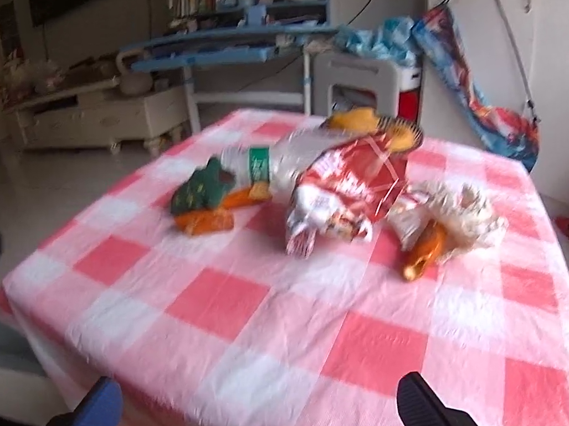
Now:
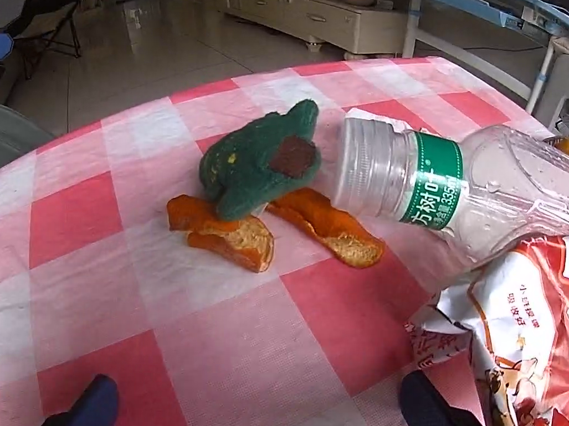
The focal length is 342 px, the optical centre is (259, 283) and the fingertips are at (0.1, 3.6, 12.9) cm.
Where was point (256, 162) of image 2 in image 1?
[214, 181]
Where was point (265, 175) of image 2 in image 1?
[219, 187]
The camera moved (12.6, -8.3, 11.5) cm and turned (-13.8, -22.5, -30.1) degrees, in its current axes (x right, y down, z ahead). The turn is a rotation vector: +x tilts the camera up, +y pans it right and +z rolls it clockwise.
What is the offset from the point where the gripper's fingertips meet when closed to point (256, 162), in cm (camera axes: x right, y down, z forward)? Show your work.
Same point in image 1: (214, 181)
Lens distortion: small
Without the rotation = (214, 181) rotated by (13.8, 22.5, 30.1) degrees = (441, 103)
Disparity in x = 441 - 256 = 185 px
Pixels from centre = 441 - 259 = 182 px
Depth = (focal length * move right - pixels from centre * move ahead) / disparity = (342 * 12.6 - 182 * 11.5) / 185 = (4309.2 - 2093) / 185 = 2216.2 / 185 = 12.0 cm
Right of the camera: about -0.1 cm
Down from the camera: about -4.5 cm
From the fingertips = (right, down, depth) - fingertips = (-0.1, -4.5, 12.0) - (0.1, 3.6, 12.9) = (-0.2, -8.1, -0.9) cm
If I closed now, would that point be between the fingertips? no
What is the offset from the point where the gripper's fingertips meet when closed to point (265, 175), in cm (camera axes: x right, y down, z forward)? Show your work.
Same point in image 1: (219, 187)
Lens distortion: small
Without the rotation = (219, 187) rotated by (13.8, 22.5, 30.1) degrees = (442, 113)
Disparity in x = 442 - 265 = 177 px
Pixels from centre = 442 - 259 = 183 px
Depth = (focal length * move right - pixels from centre * move ahead) / disparity = (342 * 12.6 - 183 * 11.5) / 177 = (4309.2 - 2104.5) / 177 = 2204.7 / 177 = 12.5 cm
Right of the camera: about 0.2 cm
Down from the camera: about -4.1 cm
From the fingertips = (right, down, depth) - fingertips = (0.2, -4.1, 12.5) - (0.1, 3.6, 12.9) = (0.1, -7.7, -0.4) cm
If I closed now, would that point be between the fingertips? no
